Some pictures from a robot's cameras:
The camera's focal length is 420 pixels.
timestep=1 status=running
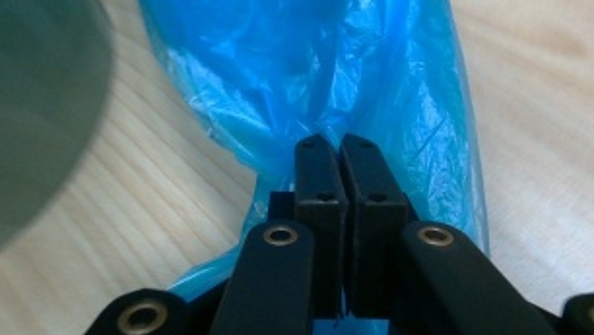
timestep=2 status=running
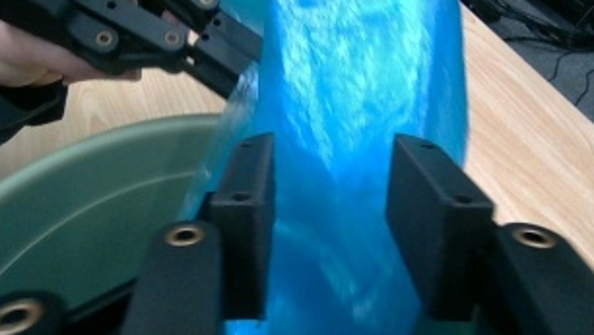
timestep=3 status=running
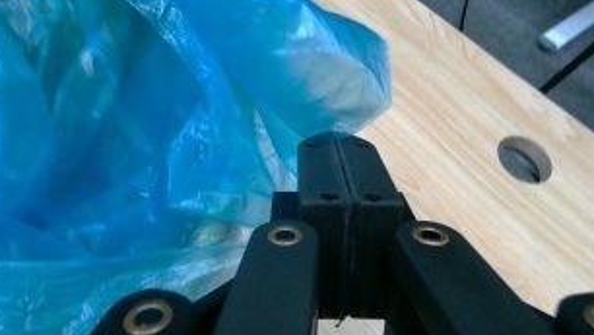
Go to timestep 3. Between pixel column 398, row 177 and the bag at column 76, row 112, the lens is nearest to the bag at column 76, row 112.
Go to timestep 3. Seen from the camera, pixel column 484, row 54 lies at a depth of 445 mm.
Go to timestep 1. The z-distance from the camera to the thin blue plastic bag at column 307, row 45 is 145 mm.
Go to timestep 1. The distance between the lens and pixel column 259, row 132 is 131 mm.
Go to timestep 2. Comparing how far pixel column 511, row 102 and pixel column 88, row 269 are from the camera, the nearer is pixel column 88, row 269.
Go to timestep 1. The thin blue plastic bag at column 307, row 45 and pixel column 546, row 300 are 109 mm apart.
